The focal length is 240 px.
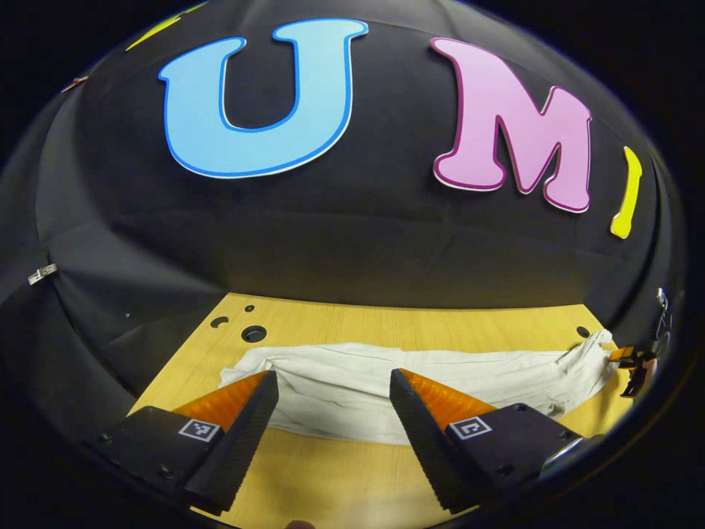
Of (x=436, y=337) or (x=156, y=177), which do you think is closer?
(x=156, y=177)

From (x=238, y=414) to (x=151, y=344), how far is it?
27.27 inches

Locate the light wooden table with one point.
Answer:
(333,477)

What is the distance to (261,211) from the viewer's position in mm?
342

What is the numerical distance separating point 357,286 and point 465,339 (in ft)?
0.878

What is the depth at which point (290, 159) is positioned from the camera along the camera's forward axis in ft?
0.906

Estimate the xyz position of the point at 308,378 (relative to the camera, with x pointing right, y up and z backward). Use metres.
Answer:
(-0.068, -0.209, -0.332)

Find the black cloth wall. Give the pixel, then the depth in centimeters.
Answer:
(304, 236), 37.8 centimeters

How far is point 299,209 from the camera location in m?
0.339

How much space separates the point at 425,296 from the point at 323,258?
0.235 metres

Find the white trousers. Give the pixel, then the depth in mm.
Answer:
(377, 381), 331 mm

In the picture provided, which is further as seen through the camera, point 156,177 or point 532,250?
point 532,250

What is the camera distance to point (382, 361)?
369 mm

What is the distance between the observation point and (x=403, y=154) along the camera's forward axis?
0.904 ft

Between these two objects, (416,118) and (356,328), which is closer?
(416,118)

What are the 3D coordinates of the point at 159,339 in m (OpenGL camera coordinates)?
(-0.563, -0.251, -0.485)

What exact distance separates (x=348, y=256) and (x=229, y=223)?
22.0 centimetres

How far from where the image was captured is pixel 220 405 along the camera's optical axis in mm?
83

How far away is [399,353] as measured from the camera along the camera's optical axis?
0.387 metres

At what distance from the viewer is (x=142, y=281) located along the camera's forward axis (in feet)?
1.381
